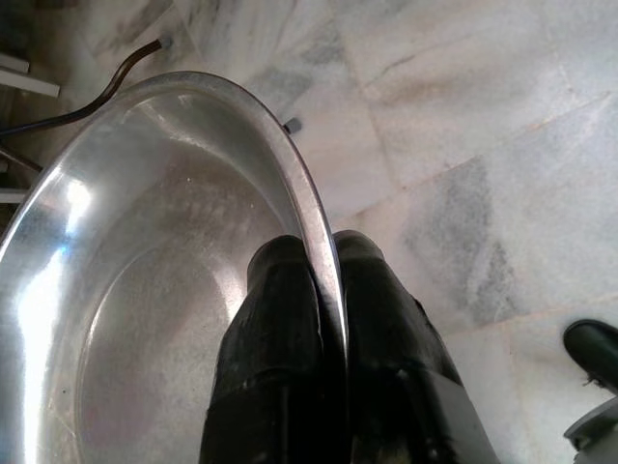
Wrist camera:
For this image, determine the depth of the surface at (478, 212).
about 0.62 m
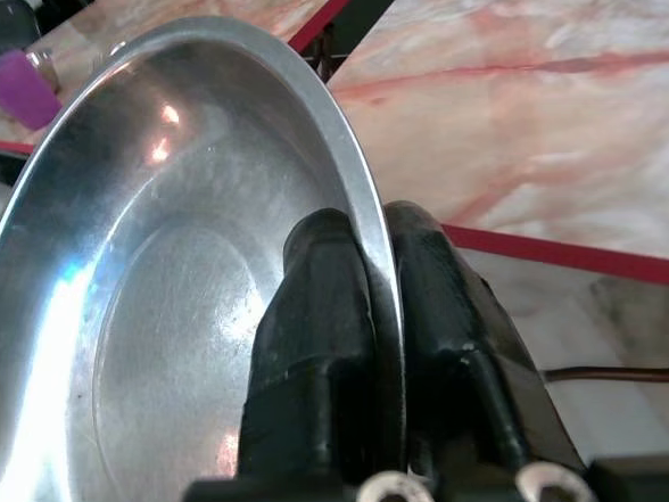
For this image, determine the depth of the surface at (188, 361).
about 0.14 m
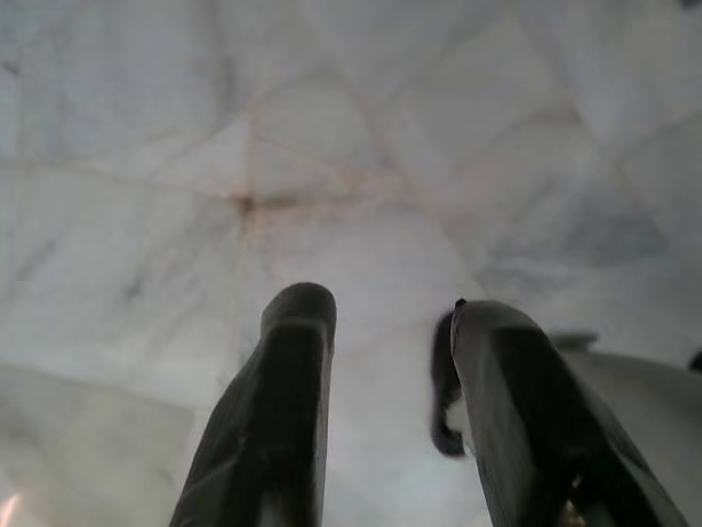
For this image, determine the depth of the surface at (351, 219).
about 0.66 m
